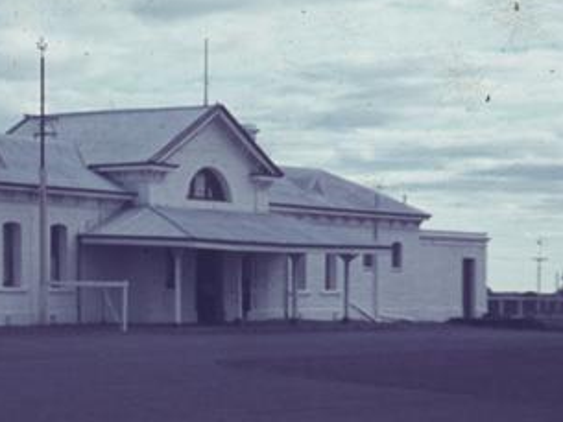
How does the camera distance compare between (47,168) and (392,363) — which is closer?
(392,363)

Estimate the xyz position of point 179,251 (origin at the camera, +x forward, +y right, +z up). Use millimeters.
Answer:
(49009, -3097, -1234)

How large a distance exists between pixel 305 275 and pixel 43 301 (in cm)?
1486

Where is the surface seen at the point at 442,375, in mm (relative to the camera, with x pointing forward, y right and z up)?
(29584, 2924, -3008)

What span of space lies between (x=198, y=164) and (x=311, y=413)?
3097 centimetres

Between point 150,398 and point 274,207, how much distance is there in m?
34.9

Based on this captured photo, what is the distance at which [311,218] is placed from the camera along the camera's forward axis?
60014 millimetres

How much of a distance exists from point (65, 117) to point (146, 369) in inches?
1108

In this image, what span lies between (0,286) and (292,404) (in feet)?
75.8

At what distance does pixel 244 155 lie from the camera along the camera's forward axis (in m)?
54.5

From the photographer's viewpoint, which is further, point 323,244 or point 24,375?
point 323,244

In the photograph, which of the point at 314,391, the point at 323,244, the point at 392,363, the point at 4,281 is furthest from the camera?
the point at 323,244

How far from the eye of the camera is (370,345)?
4027 centimetres

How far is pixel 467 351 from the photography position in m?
38.2

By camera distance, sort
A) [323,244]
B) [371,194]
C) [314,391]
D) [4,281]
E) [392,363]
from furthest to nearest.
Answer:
[371,194] > [323,244] > [4,281] > [392,363] > [314,391]

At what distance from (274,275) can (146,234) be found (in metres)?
10.1

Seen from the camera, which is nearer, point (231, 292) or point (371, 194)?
point (231, 292)

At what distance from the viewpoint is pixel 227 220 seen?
170ft

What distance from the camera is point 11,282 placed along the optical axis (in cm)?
4531

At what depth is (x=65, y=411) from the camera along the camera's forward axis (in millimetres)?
20720

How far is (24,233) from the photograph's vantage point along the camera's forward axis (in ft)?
150

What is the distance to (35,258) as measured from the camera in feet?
150

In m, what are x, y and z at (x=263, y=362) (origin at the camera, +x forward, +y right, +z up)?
(31.45, -0.36, -2.97)
